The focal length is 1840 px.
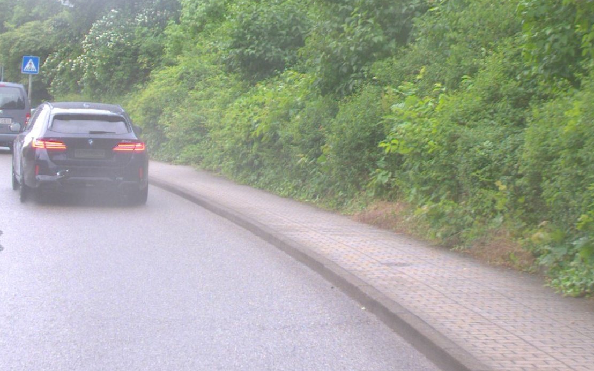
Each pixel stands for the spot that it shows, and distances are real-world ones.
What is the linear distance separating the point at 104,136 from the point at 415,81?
4.54m

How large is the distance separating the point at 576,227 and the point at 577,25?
216 centimetres

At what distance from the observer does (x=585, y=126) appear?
49.5 feet

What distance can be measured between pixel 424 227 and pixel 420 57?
5.16 metres

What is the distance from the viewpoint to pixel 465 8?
78.1 feet

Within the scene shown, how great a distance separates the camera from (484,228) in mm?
19316

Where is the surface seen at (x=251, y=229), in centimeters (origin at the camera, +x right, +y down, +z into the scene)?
(-56, 54, 2253)

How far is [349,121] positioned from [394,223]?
3.78 metres

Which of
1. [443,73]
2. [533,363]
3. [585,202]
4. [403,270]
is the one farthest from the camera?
[443,73]

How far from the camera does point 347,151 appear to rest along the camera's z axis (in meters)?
26.3

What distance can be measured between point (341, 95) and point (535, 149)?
10.8m

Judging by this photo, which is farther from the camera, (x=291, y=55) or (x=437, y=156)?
(x=291, y=55)

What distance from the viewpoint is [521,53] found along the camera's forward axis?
2126 centimetres

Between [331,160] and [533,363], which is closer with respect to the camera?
[533,363]

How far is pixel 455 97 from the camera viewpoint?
21736 mm

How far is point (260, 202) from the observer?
87.7ft

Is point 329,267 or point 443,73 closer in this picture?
point 329,267

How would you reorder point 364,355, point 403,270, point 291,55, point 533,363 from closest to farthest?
1. point 533,363
2. point 364,355
3. point 403,270
4. point 291,55

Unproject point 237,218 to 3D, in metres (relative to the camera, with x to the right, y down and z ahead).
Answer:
(-0.79, 0.44, 24.54)

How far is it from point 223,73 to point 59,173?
1771cm

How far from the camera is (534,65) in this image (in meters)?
20.8

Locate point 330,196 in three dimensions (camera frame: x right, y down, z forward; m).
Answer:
(0.51, 0.17, 28.06)

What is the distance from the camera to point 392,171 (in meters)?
25.0
